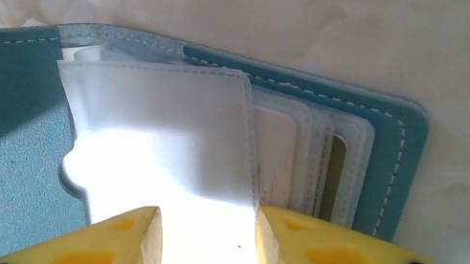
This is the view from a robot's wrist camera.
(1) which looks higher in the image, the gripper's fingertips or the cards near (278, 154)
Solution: In the image, the cards near (278, 154) appears higher than the gripper's fingertips.
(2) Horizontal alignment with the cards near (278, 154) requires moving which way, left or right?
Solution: My answer: right.
